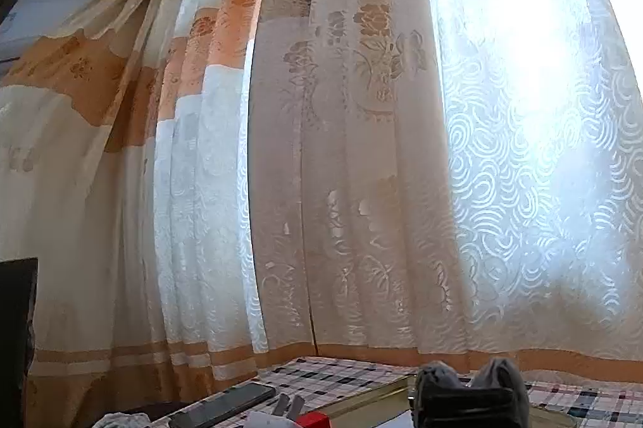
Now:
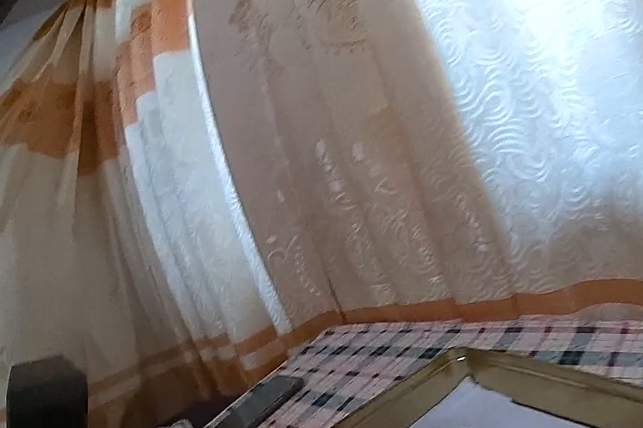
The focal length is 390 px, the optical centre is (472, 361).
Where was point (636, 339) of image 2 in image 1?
[563, 396]
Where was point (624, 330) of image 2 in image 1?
[554, 390]
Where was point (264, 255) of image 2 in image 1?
[259, 278]
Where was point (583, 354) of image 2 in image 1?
hidden
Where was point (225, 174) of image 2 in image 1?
[243, 196]
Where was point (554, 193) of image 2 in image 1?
[514, 271]
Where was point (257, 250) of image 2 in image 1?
[253, 272]
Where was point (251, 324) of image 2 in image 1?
[231, 338]
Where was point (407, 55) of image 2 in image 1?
[422, 136]
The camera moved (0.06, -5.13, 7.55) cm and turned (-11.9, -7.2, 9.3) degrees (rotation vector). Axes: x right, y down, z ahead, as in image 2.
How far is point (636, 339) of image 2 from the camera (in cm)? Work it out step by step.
Same point in image 1: (563, 396)
Lens distortion: too large to triangulate
Estimated depth ~ 36.3 cm
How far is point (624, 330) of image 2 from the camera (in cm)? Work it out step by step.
Same point in image 1: (554, 390)
Lens distortion: too large to triangulate
Estimated depth ~ 38.2 cm
